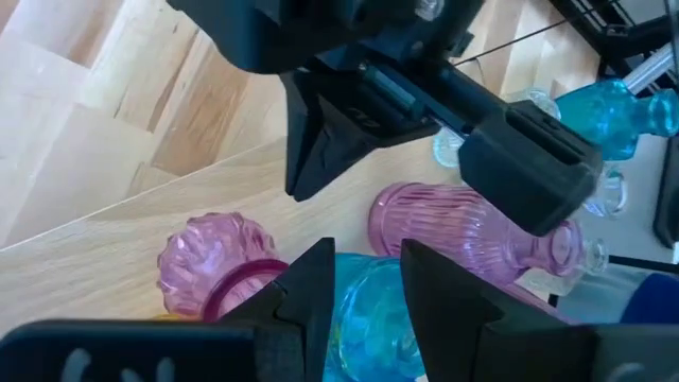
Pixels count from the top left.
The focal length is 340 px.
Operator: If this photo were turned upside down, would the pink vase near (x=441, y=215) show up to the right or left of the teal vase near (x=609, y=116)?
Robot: right
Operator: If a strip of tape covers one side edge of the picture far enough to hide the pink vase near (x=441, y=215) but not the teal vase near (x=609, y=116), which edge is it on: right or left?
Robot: left
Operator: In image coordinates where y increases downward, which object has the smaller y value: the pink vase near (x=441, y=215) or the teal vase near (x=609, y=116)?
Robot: the teal vase
